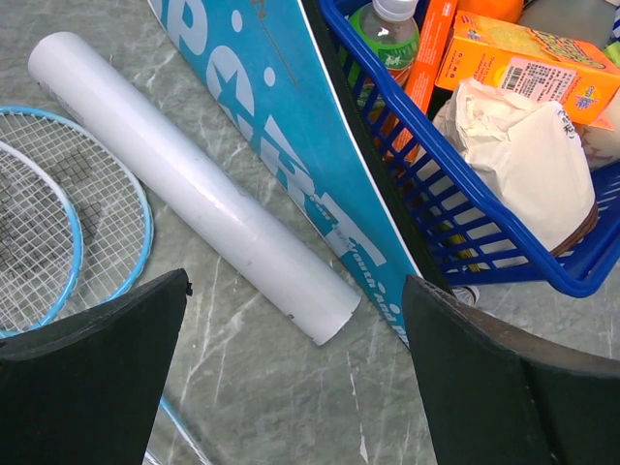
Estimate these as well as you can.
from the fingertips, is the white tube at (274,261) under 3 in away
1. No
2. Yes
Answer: 1.
